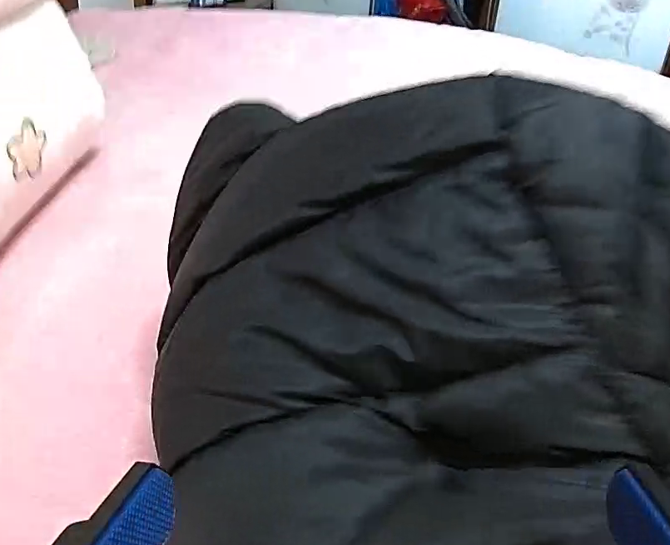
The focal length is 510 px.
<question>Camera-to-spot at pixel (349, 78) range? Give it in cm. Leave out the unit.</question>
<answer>76.7</answer>
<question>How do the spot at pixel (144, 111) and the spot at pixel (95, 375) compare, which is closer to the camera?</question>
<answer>spot at pixel (95, 375)</answer>
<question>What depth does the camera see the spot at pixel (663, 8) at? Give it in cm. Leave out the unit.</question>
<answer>137.6</answer>
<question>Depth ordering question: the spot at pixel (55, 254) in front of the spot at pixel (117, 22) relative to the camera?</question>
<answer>Yep</answer>
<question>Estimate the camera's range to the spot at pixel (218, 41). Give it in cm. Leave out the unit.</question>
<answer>90.2</answer>
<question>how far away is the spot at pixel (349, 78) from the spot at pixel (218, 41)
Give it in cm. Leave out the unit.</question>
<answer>31.6</answer>
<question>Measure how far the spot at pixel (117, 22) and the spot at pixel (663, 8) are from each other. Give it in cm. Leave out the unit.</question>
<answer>172.7</answer>
